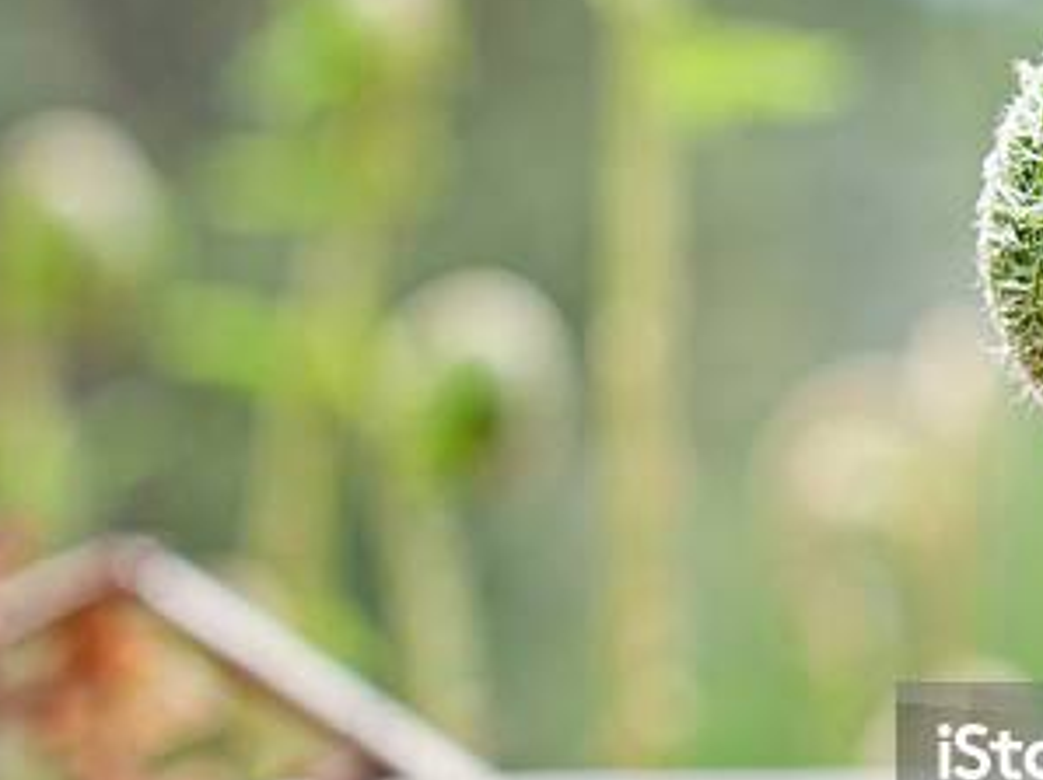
Question: I need the actual distance from the surface at 40,211 to the green leaf in background at 754,75, not the on-screen one. In mm, please. No need to be exact. Write numbers in words.
Answer: one hundred seventeen millimetres

Question: Give me the range from the camera to the green leaf in background at 754,75. In mm, please. No need to be exact. Write numbers in words.
Answer: five hundred forty-seven millimetres

Question: Tell me the distance between the camera and the surface at 411,57. In mm, please. No need to be exact. Write numbers in words.
Answer: five hundred eighty-four millimetres

Question: what is distance of the surface at 40,211 to the camera
In mm, please. No need to be exact. Write numbers in words.
Answer: five hundred ninety-three millimetres

Question: How far is it from the surface at 642,498 over to the surface at 638,334, in mm? No need to be exact. Write numbers in words.
Answer: twenty-four millimetres

